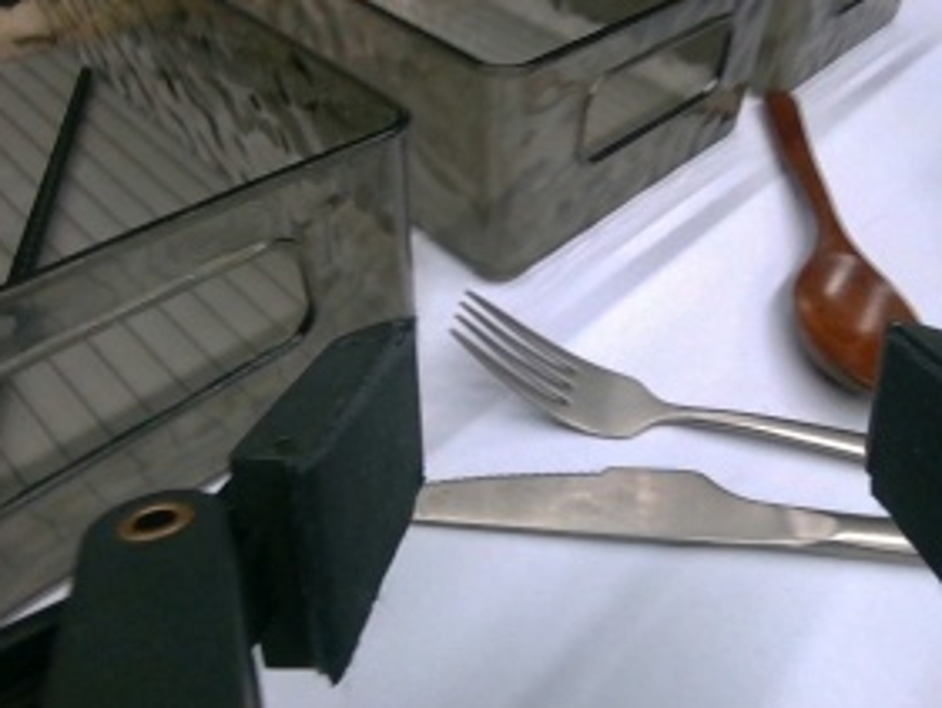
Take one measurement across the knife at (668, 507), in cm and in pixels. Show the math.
Real size: about 2.0 cm
Edge pixels: (666, 543), (671, 472)
Size in the image = sqrt((671 - 666)^2 + (543 - 472)^2) = 71 px
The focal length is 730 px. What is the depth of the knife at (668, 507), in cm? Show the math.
Distance = focal length * real size / size in the image = 730 * 2.0 / 71 = 20.6 cm
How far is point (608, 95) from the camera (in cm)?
24.3
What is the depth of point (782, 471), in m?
0.20
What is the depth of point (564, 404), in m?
0.21
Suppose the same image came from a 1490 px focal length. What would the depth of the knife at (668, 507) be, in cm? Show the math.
Distance = focal length * real size / size in the image = 1490 * 2.0 / 71 = 42.0 cm
